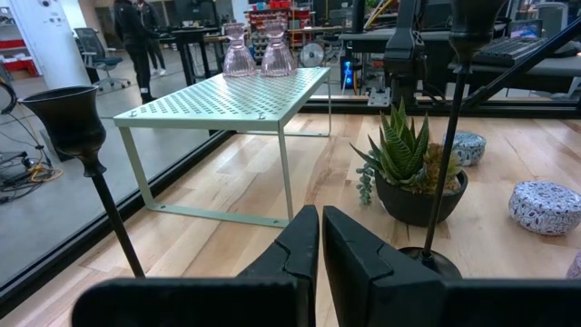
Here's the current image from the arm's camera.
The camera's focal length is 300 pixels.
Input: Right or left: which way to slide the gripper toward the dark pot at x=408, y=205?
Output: right
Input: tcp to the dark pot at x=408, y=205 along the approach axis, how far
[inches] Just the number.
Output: 8.0
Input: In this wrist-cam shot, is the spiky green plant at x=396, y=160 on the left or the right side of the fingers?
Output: right
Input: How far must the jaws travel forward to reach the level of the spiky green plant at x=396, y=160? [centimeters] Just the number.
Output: 22.5
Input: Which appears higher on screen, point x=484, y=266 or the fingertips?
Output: the fingertips
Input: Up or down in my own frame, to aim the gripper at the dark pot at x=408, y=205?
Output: down
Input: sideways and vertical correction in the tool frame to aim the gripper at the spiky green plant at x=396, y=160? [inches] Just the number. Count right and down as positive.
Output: 4.3, 2.1
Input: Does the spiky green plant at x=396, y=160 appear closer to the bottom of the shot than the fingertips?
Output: no
